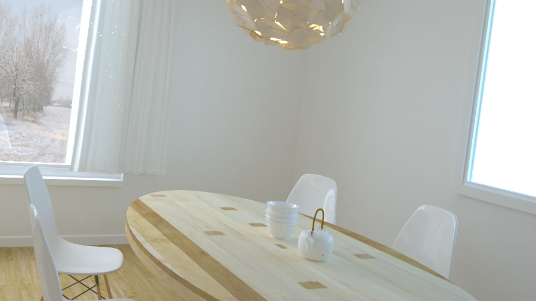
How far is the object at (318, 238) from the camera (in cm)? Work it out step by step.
Edges: (319, 208), (319, 261)
Physical span ≈ 22.4 cm
Span in the image = 261 - 208 = 53 px
Focal length ≈ 530 px
Depth = focal length × physical span / span in the image = 530 × 22.4 / 53 = 224.0 cm
